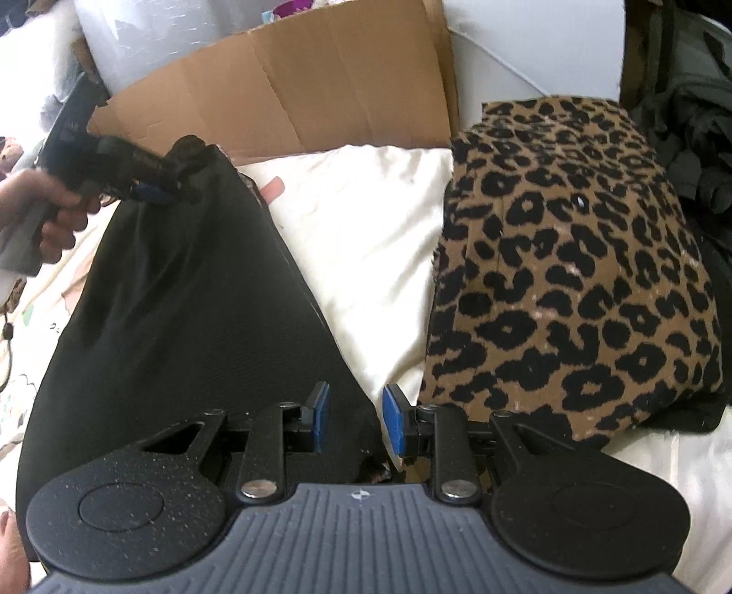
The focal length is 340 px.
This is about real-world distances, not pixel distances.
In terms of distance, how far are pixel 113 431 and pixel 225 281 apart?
0.169m

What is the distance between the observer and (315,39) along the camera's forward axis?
0.958 ft

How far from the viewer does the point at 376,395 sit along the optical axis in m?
0.194

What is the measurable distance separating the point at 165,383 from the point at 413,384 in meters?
0.192

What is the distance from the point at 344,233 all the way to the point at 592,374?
23.3cm

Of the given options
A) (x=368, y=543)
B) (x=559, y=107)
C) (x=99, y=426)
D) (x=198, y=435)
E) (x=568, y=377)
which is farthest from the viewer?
(x=559, y=107)

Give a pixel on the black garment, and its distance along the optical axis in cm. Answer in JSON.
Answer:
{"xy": [183, 320], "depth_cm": 26.9}

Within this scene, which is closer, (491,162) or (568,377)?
(568,377)

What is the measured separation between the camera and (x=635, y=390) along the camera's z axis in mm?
126

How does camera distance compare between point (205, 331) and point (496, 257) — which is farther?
point (205, 331)

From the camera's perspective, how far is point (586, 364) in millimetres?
142

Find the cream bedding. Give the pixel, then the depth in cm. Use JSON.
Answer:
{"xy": [366, 256], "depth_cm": 27.7}

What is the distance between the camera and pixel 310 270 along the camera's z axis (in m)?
0.284

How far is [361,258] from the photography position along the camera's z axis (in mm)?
277

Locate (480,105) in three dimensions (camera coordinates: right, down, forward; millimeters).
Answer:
(130, -229, 314)

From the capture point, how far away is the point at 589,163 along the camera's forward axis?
0.193 m

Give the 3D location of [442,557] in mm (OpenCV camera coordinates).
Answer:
(12, 38, 40)

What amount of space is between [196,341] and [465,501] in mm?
254

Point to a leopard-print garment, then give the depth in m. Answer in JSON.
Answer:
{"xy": [572, 274], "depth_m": 0.153}

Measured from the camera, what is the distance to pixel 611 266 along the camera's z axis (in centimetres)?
14.7
